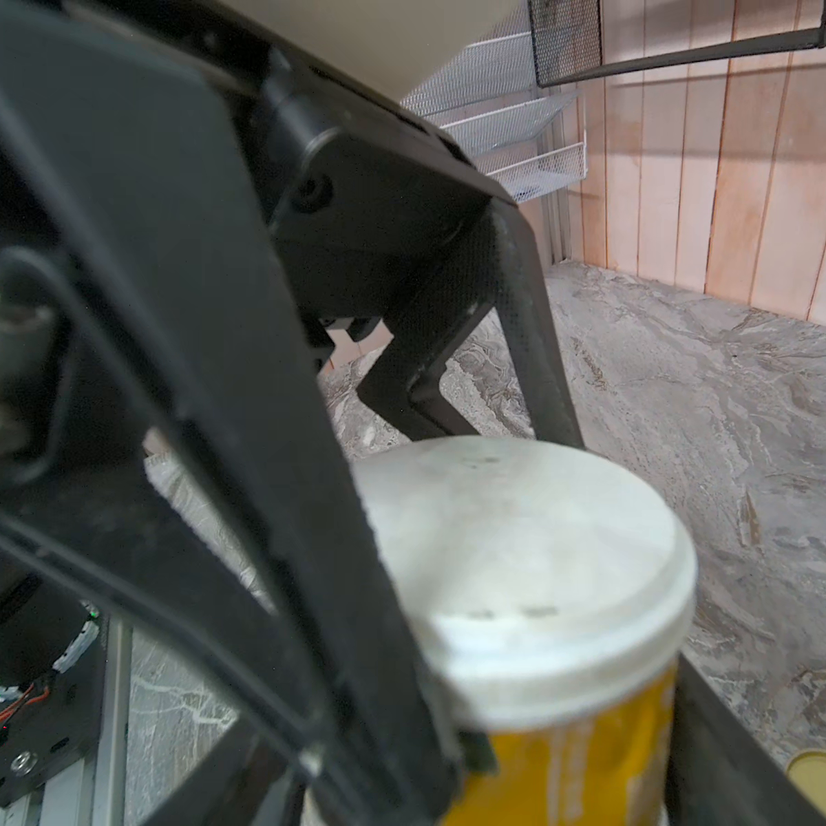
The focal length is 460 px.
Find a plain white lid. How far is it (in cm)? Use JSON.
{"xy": [539, 563], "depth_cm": 6.5}
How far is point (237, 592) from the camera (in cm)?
6.0
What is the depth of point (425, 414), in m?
0.130
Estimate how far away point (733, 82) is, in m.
0.526
